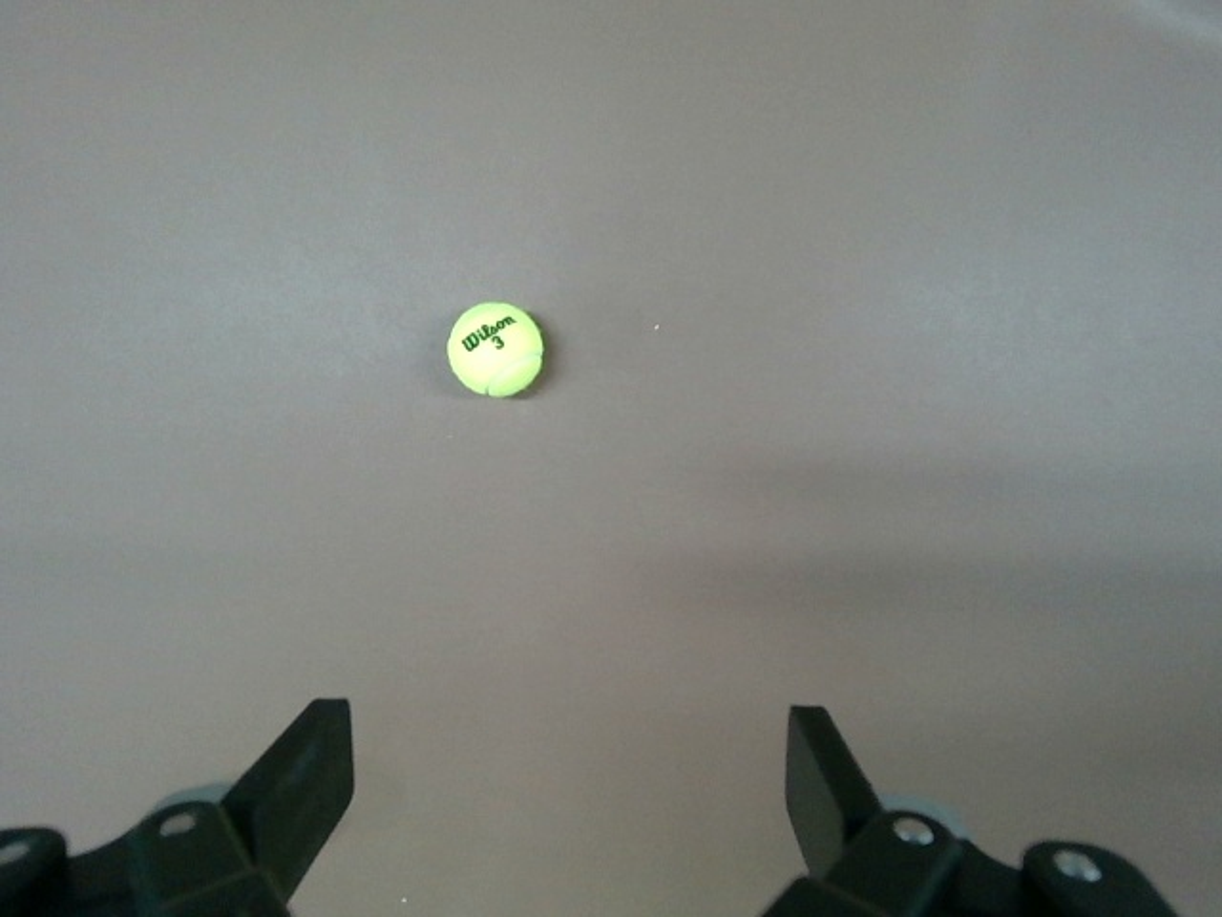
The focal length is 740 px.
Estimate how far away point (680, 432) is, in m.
0.589
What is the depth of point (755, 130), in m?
0.561
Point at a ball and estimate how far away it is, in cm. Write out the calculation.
Location: (493, 348)
Endpoints: (447, 349), (543, 349)
Apparent size = 543 - 447 = 96 px
Real size ≈ 6.8 cm
Distance = focal length · real size / apparent size = 740 · 6.8 / 96 = 52.4 cm
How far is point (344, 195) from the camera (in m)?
0.564
